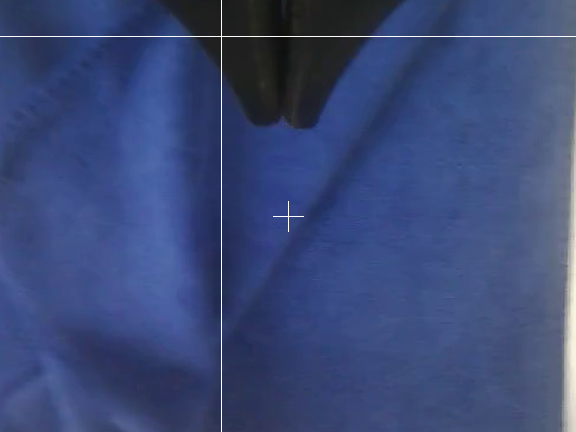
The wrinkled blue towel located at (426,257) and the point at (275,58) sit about thirteen centimetres from each other.
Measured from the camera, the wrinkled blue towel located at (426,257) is twenty-one centimetres away.
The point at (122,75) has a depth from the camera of twenty-one centimetres.
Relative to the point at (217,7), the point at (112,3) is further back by thirteen centimetres.
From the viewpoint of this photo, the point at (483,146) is twenty centimetres away.
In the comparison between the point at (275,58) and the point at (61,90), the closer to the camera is the point at (275,58).
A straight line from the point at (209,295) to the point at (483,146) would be eleven centimetres long.
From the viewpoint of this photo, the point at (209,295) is twenty-two centimetres away.
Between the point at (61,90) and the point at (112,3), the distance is four centimetres.
